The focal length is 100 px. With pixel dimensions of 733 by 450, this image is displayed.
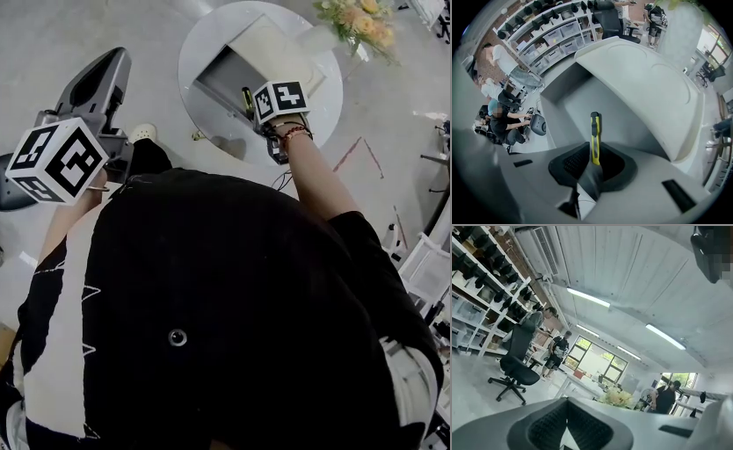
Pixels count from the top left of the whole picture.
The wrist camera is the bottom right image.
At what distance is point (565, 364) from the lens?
191.64 inches

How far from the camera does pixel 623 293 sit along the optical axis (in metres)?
2.43

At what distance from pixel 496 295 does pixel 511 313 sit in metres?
0.61

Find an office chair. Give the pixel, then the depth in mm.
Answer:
(512,366), 934 mm

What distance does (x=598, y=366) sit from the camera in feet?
15.94

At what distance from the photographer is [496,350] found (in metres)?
1.66

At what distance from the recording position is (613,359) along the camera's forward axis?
195.99 inches

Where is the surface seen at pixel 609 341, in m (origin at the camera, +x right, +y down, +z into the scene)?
(0.808, 0.177, 5.070)

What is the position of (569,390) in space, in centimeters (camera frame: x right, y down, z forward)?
(-29.6, 74.2, 131.8)

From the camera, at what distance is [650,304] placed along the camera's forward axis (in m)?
2.33

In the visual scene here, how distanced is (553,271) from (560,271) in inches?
14.63

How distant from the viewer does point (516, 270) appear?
1.40 meters

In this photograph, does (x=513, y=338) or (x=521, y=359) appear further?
(x=521, y=359)

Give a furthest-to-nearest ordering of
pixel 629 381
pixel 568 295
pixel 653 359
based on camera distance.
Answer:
pixel 629 381, pixel 653 359, pixel 568 295

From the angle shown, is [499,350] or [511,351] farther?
[499,350]

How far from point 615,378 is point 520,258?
18.423ft

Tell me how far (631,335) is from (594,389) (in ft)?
10.49

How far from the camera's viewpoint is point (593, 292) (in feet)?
9.54
